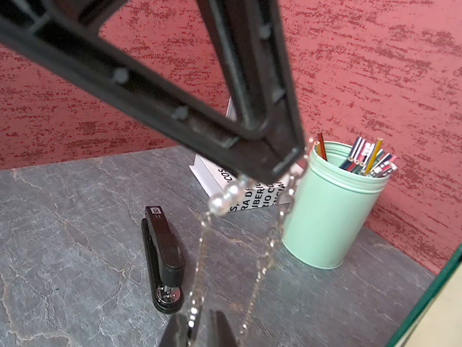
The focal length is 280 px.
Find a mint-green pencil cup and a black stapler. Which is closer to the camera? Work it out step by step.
Mint-green pencil cup: at (337, 195), depth: about 38.2 cm
Black stapler: at (163, 252), depth: about 33.3 cm
Depths: 33.3 < 38.2
Closer to the camera: black stapler
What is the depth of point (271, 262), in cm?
42.8
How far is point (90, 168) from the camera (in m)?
0.559
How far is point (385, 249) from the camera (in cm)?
50.1
